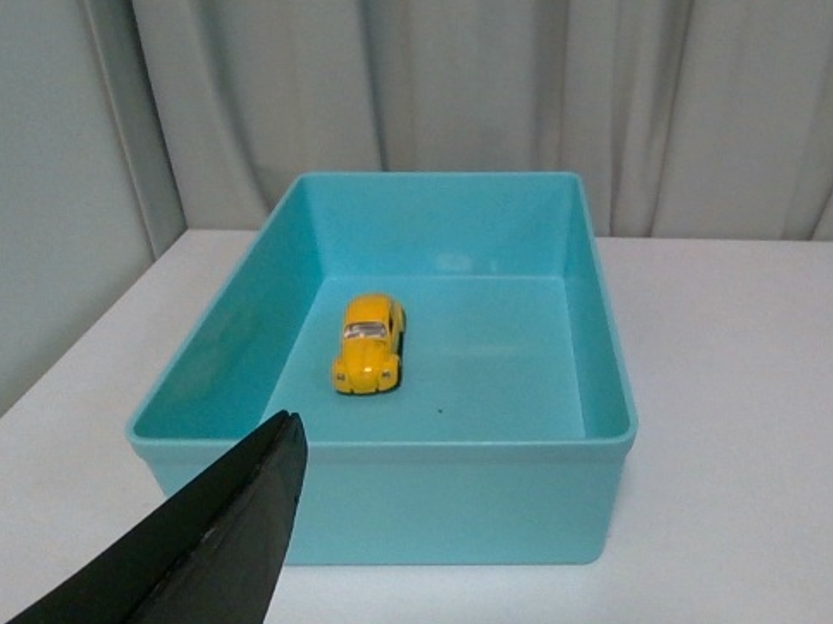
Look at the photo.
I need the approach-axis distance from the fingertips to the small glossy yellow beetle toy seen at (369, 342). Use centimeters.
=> 31.0 centimeters
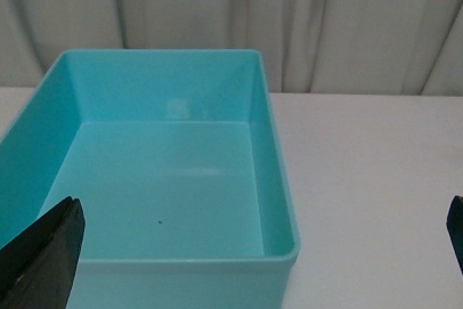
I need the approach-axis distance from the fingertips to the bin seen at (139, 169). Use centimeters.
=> 32.3 centimeters
